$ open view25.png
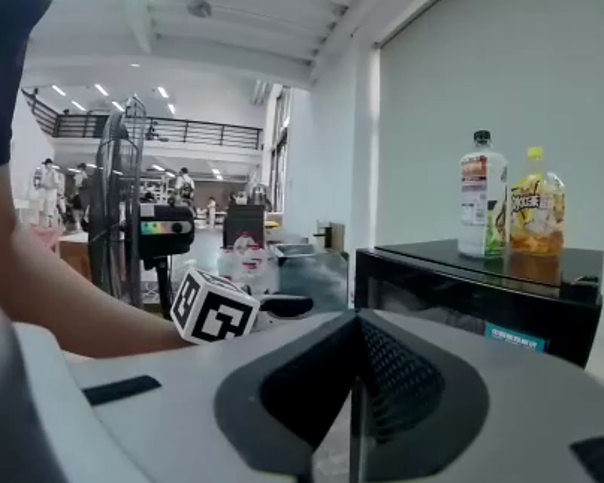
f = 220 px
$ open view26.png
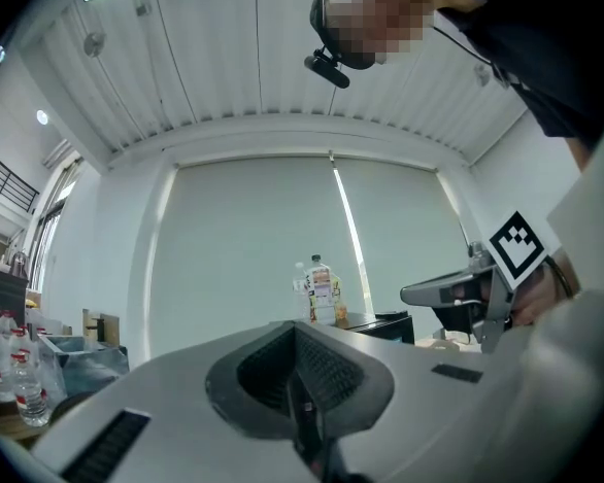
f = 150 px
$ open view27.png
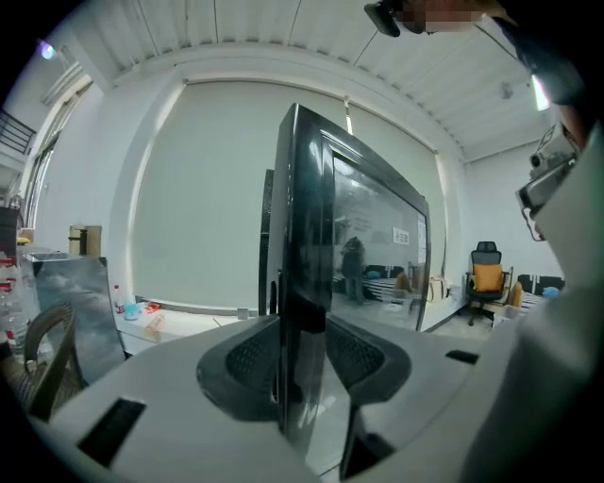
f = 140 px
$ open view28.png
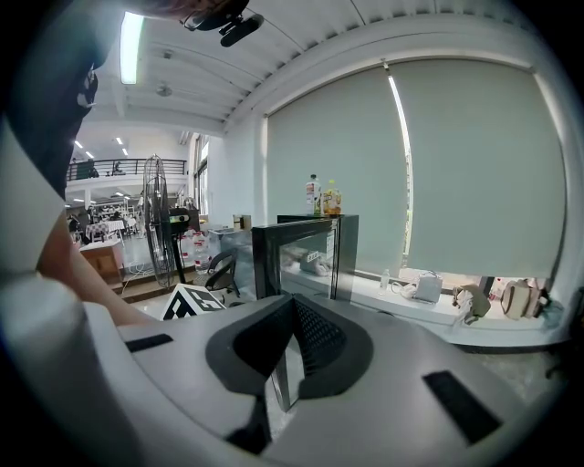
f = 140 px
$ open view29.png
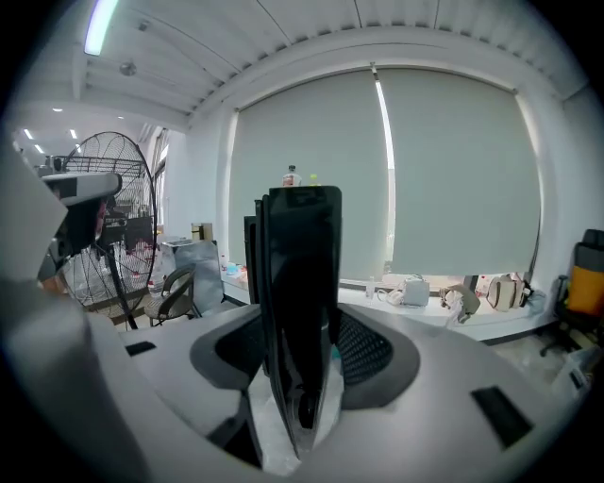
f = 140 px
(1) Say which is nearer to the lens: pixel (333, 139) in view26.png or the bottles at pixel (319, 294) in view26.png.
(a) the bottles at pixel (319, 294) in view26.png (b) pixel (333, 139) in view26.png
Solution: a
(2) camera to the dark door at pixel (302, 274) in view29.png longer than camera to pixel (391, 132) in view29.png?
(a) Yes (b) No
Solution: b
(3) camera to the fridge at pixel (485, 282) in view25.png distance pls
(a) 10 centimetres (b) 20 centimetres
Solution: b
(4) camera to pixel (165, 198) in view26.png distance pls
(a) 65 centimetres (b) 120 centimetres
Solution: b
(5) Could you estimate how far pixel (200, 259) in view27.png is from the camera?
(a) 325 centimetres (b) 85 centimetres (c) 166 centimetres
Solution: b
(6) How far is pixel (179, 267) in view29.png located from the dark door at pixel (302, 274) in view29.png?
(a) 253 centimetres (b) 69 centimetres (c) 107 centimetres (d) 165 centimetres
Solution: d
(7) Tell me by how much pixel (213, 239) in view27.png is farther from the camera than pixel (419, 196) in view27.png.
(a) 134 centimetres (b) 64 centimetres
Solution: b
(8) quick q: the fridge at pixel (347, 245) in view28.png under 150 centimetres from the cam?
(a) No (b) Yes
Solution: b
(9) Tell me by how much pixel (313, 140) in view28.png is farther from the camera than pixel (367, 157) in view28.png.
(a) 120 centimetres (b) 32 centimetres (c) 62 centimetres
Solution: b
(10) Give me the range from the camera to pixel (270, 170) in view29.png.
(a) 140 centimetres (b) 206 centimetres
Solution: a
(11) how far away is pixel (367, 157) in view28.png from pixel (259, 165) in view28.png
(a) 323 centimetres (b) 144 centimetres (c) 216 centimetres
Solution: b
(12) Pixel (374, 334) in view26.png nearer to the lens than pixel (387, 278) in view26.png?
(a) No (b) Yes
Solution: b
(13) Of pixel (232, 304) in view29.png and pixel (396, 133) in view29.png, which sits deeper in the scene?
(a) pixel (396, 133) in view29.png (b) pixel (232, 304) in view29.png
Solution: b
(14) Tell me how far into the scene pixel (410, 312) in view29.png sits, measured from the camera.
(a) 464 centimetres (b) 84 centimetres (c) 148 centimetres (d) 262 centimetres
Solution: b
